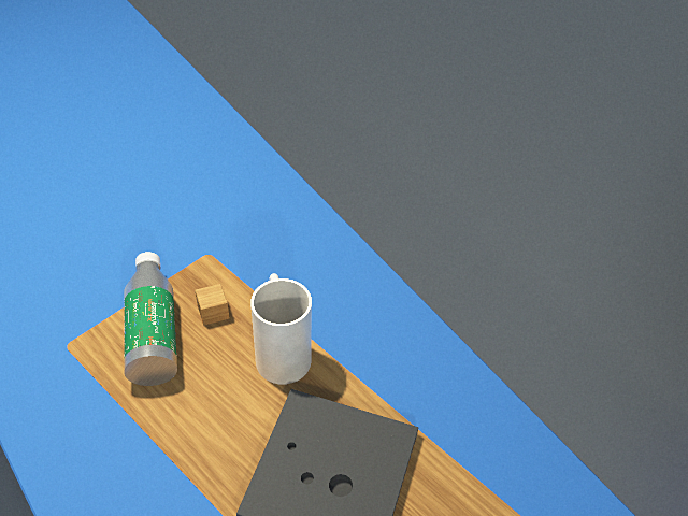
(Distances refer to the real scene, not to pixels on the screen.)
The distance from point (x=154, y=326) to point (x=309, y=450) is 22.3cm.
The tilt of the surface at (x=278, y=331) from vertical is 0 deg.
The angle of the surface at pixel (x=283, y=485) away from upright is 90 deg.
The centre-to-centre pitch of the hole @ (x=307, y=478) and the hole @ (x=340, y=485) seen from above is 3.5cm.
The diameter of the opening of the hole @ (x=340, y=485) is 2.5cm.
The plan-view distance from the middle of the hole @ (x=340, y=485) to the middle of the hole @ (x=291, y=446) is 6.8cm.
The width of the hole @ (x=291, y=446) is 0.9cm.
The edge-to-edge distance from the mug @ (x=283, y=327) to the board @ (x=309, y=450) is 1.7cm.
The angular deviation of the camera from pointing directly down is 42 deg.
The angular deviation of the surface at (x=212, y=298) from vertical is 90 deg.
